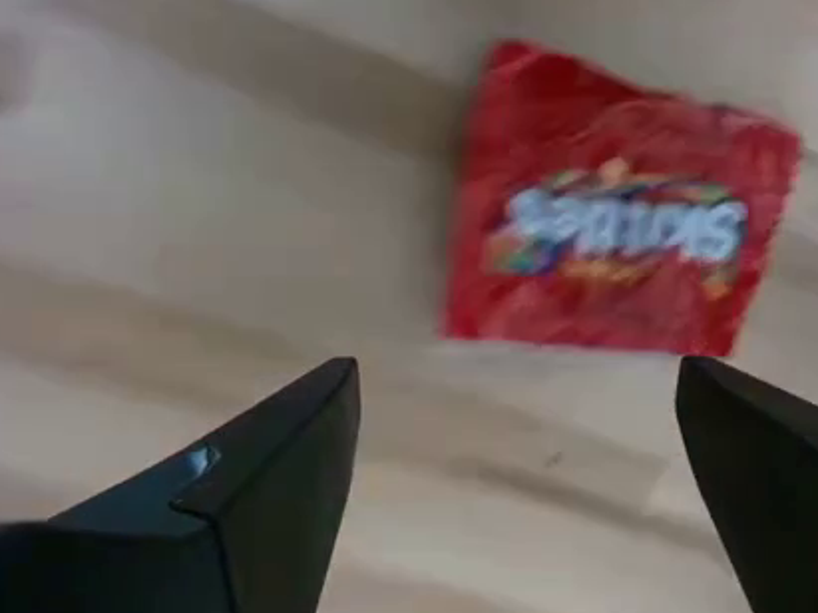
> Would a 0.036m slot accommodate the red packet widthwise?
no
